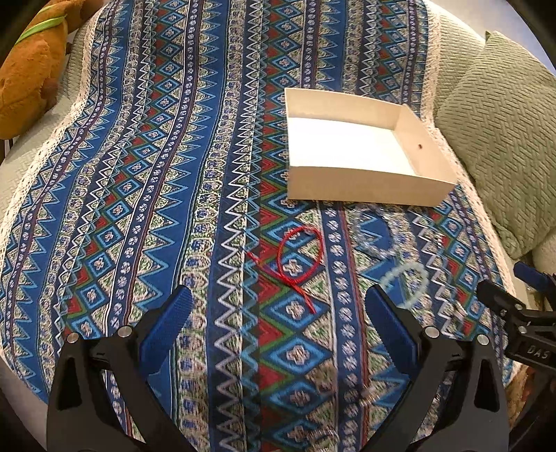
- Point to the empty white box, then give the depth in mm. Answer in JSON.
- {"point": [364, 188], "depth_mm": 201}
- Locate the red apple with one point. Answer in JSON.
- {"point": null}
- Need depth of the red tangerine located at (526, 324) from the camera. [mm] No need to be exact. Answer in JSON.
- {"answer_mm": null}
